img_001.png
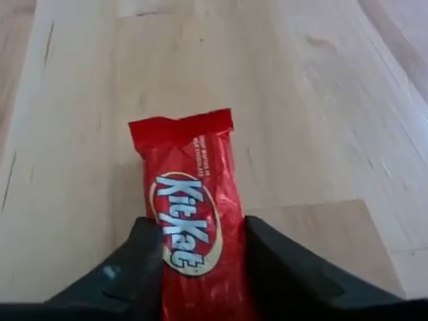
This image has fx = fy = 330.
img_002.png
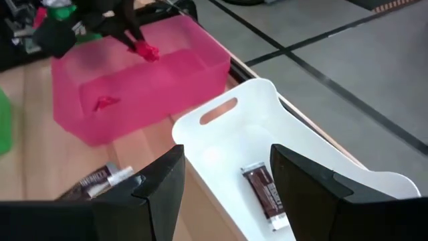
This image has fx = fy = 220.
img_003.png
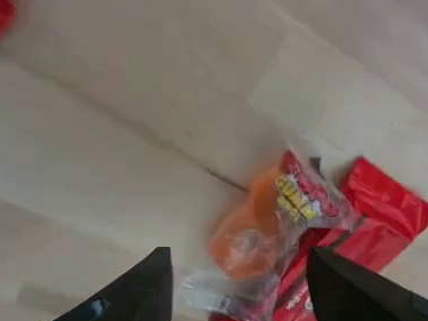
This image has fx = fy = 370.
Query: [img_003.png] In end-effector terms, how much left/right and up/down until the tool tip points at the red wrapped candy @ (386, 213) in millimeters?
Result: 47 mm to the right, then 9 mm up
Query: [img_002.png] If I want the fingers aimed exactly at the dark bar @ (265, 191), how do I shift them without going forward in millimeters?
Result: 50 mm to the right, then 107 mm down
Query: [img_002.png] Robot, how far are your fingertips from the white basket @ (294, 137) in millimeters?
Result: 183 mm
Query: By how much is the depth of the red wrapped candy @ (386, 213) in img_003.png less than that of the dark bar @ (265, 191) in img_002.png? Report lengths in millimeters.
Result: 122 mm
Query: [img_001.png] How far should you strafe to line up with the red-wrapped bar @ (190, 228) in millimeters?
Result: 7 mm to the left
